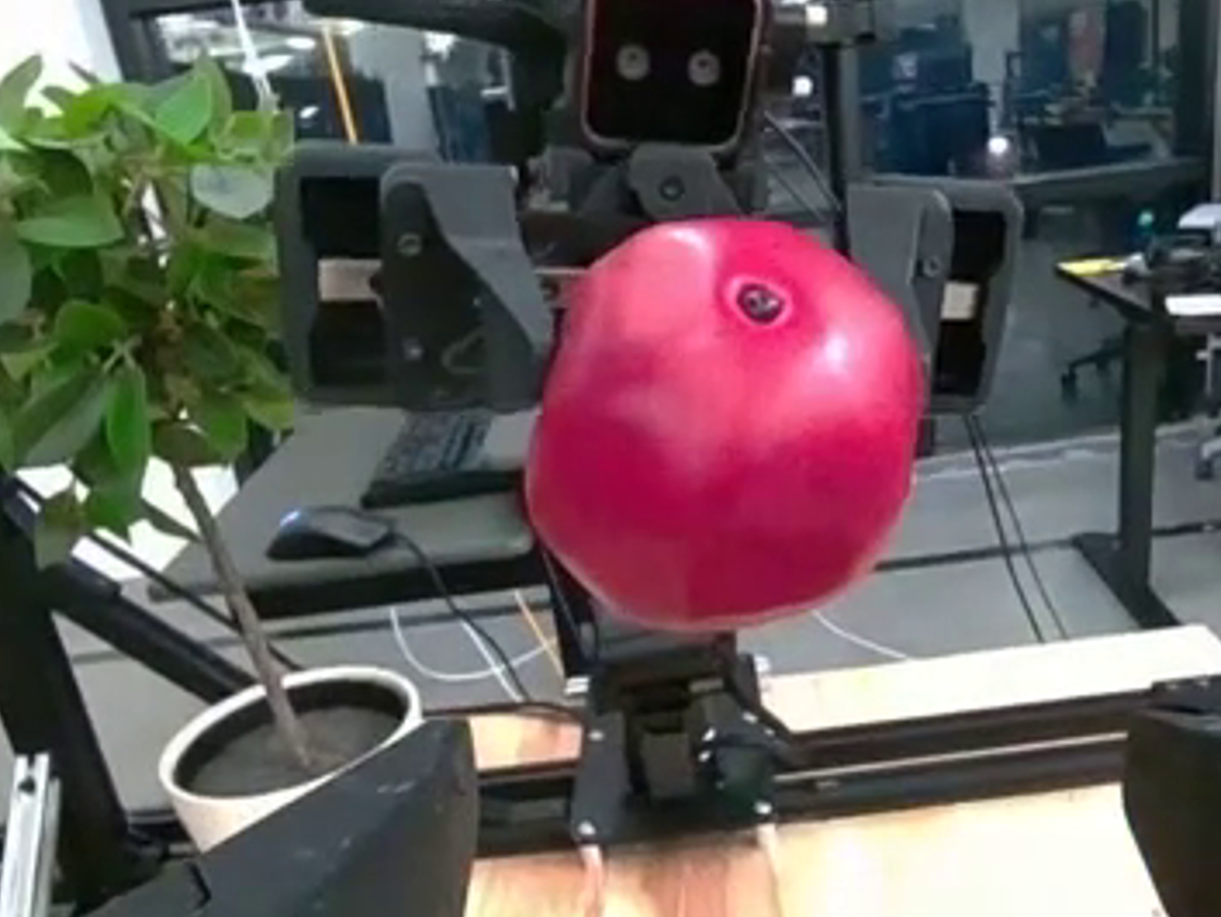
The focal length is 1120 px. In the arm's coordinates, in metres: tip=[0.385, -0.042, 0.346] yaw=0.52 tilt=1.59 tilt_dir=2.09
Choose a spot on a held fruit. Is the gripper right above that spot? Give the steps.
Held fruit: pixel (724, 427)
Where the gripper would land: below the picture
Offset right in the picture ~ -0.005 m
Offset up in the picture ~ 0.086 m
Picture right, in the arm's axes = (cos(yaw), sin(yaw)) = (cos(0.52), sin(0.52)) = (0.868, 0.497)
Picture up, in the arm's axes = (-sin(yaw), cos(yaw)) = (-0.497, 0.868)
Move = offset right * picture right + offset up * picture up = -0.005 * (0.868, 0.497) + 0.086 * (-0.497, 0.868) = (-0.047, 0.072) m
Goal = tip + move = (0.385, -0.042) + (-0.047, 0.072) = (0.338, 0.030) m
Length of the move = sqrt((-0.047)**2 + 0.072**2) = 0.086 m
Lined up (within 0.02 m)? 0.086 >= 0.02, so no
